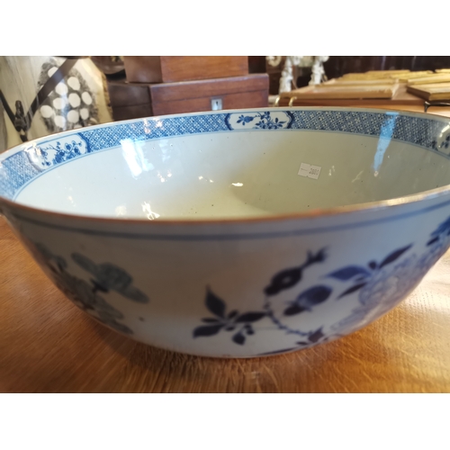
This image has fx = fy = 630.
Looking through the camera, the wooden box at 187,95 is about 1.23 meters away.
